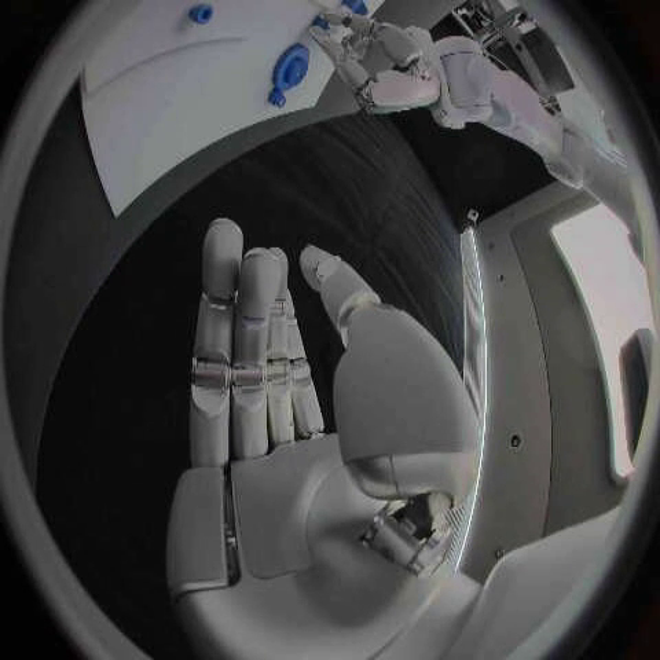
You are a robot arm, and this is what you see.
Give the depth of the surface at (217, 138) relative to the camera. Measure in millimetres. 171 mm.
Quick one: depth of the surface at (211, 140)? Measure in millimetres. 164 mm.
